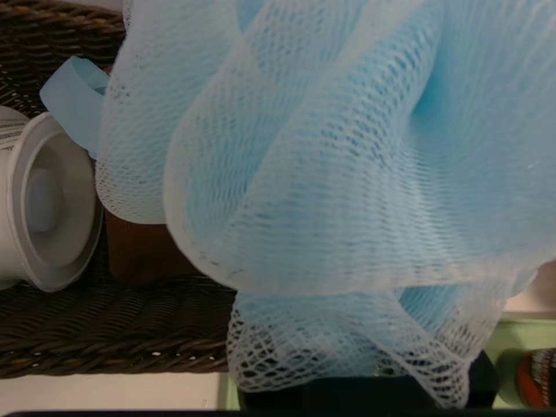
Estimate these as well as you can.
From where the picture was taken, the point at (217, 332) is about 8 inches away.
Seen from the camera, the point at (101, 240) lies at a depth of 11 inches.
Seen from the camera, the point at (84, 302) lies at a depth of 10 inches.
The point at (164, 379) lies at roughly 11 inches from the camera.
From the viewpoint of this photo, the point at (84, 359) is 7 inches away.
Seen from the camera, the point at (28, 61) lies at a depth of 10 inches.
